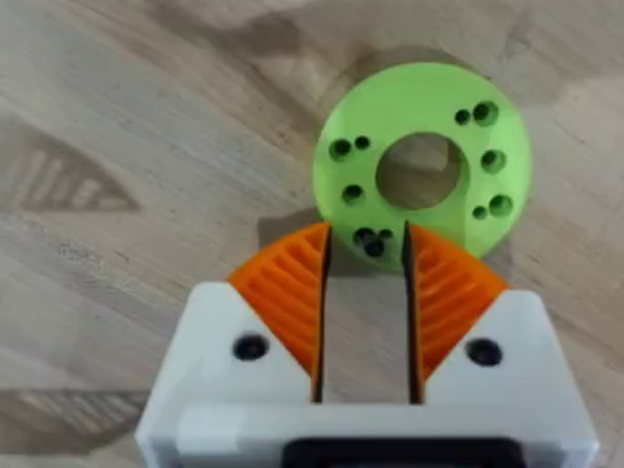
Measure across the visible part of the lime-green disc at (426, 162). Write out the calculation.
Real size ~ 9.0 cm
Edges: (314, 181), (528, 145)
Apparent size = sqrt((528 - 314)**2 + (181 - 145)**2) = 217 px
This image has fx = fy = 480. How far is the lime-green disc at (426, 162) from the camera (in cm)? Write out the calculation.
Distance = focal length * real size / apparent size = 480 * 9.0 / 217 = 19.9 cm
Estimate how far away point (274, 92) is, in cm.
20.2
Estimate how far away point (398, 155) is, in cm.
21.1
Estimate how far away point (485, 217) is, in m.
0.208
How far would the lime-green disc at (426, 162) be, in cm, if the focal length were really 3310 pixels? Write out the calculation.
Distance = focal length * real size / apparent size = 3310 * 9.0 / 217 = 137.3 cm
